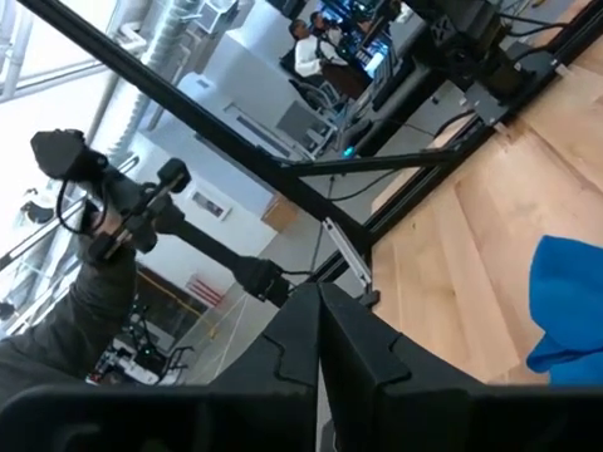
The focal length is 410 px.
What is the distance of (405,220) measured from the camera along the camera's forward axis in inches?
30.14

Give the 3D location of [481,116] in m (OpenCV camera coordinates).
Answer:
(0.301, -0.184, 0.692)

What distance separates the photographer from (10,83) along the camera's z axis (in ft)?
7.95

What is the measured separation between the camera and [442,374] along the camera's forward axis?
2.42 inches

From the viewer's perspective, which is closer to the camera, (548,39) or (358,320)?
(358,320)

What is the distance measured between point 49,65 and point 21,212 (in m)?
1.38

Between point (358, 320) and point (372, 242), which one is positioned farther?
point (372, 242)

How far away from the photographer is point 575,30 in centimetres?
62.8

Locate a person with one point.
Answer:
[73,328]

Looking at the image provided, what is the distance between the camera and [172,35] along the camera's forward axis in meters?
3.98

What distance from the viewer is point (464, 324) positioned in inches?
18.01

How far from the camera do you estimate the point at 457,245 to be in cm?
56.7

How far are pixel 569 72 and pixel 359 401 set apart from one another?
0.70 metres

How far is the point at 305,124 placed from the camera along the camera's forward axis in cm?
437.5

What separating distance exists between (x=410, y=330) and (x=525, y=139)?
320mm

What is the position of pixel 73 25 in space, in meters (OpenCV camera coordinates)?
(-0.375, -0.330, 0.647)

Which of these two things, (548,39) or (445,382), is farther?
(548,39)

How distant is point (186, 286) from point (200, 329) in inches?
19.60
